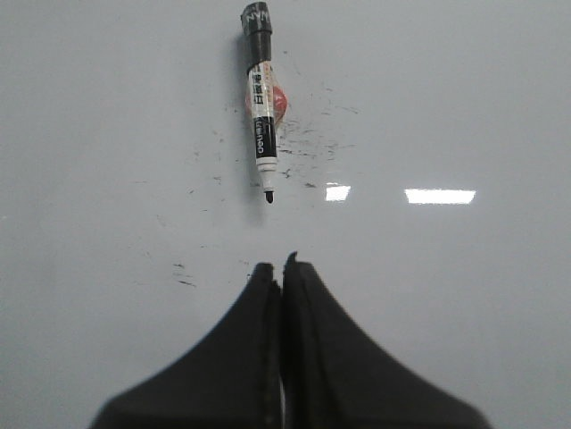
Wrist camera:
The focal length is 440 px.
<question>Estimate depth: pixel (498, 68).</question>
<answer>The depth is 32.3 cm.</answer>
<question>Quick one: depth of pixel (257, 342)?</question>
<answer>7.9 cm.</answer>
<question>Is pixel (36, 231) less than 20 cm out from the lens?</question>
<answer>no</answer>
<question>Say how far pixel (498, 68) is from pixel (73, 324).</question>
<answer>Roughly 35.8 cm in a straight line.</answer>
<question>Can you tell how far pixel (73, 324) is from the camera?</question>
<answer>Approximately 31.4 cm.</answer>
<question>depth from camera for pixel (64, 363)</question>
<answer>Maybe 31.3 cm.</answer>
